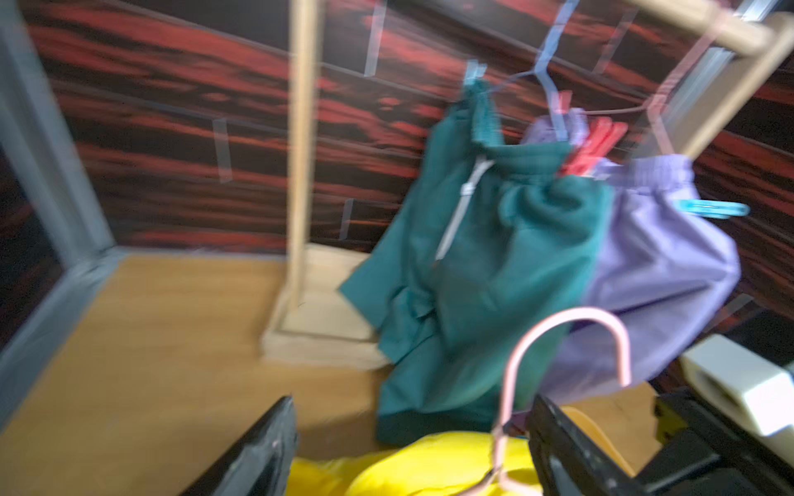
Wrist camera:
1. Rotate the picture 90 degrees anticlockwise: which edge, top or bottom, is the red clothespin near (608, 131) now closer to? Format: JSON
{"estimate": "top"}
2. Poking the red clothespin near (608, 131) so it moves toward the image's vertical centre line: right or left side? Format: JSON
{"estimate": "right"}
3. If you covered the half of the photo that doesn't show the blue clothespin near (709, 209), which half would stay visible, left or right? Format: JSON
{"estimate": "right"}
